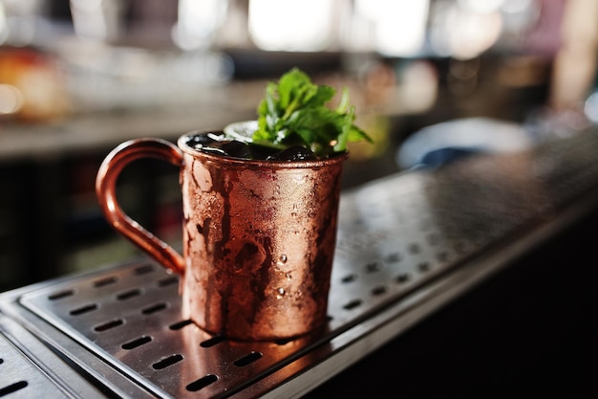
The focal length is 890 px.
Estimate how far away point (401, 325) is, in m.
0.51
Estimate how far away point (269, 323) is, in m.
0.46
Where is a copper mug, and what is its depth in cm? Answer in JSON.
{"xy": [241, 236], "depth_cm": 43.7}
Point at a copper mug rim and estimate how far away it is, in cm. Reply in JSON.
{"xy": [255, 161], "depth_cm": 42.5}
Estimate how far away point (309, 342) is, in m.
0.47
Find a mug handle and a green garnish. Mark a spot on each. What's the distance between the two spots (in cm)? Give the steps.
Mug handle: pixel (116, 210), depth ≈ 46.7 cm
Green garnish: pixel (306, 117), depth ≈ 45.1 cm
Gap in the image plane ≈ 11.1 cm
Depth gap = 46.7 - 45.1 = 1.6 cm
Straight-line distance = √(gap in the image plane² + depth gap²) = √(11.1² + 1.6²) = 11.2 cm
